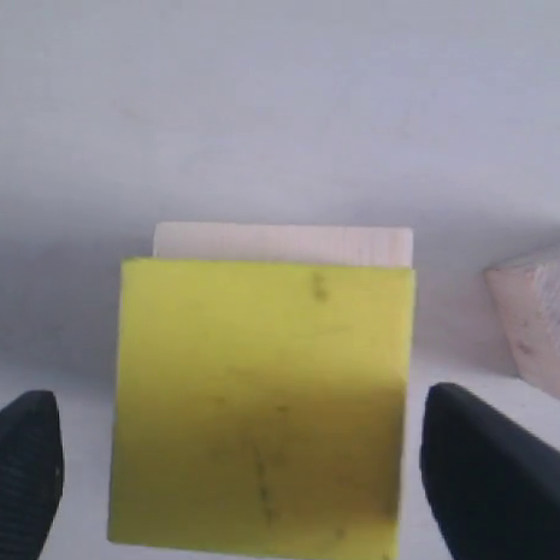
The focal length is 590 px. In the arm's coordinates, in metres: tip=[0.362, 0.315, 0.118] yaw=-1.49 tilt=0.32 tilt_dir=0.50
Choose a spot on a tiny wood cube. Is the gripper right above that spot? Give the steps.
Tiny wood cube: pixel (555, 294)
Spot straight below the gripper: (241, 430)
Gap right in the image ≈ 0.094 m
Gap up in the image ≈ 0.021 m
Image right, in the arm's axes = (cos(yaw), sin(yaw)) = (cos(-1.49), sin(-1.49)) = (0.081, -0.997)
Image up, in the arm's axes = (-sin(yaw), cos(yaw)) = (0.997, 0.081)
Move = gap right × image right + gap up × image up = 0.094 × (0.081, -0.997) + 0.021 × (0.997, 0.081) = (0.029, -0.092) m
Target = tip + move = (0.362, 0.315) + (0.029, -0.092) = (0.391, 0.223) m
Distance to move = √(0.029² + (-0.092)²) = 0.096 m
Lined up (within 0.02 m)? 0.096 ≥ 0.02, so no
